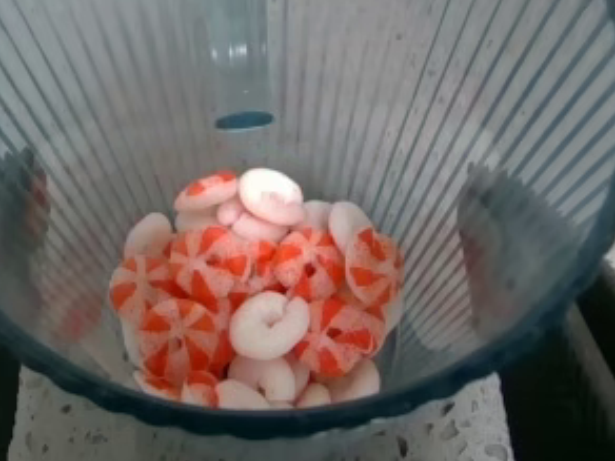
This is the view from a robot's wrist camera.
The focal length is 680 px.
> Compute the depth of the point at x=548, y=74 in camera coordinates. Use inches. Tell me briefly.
Measured from the camera, the point at x=548, y=74 is 4.1 in away.
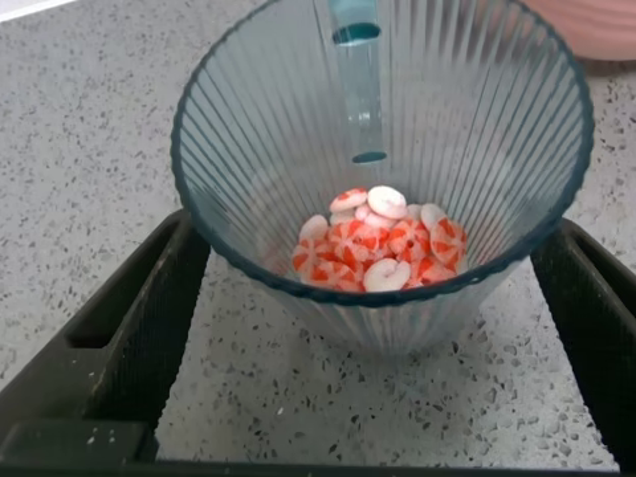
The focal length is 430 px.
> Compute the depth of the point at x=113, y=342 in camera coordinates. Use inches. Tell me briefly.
Measured from the camera, the point at x=113, y=342 is 3.0 in away.
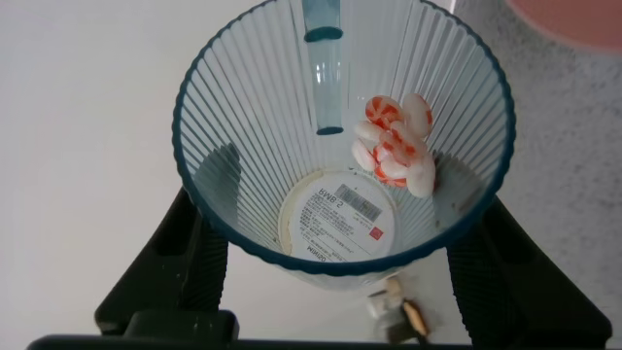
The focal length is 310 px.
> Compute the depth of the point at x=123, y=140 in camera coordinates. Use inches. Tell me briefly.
Measured from the camera, the point at x=123, y=140 is 16.4 in away.
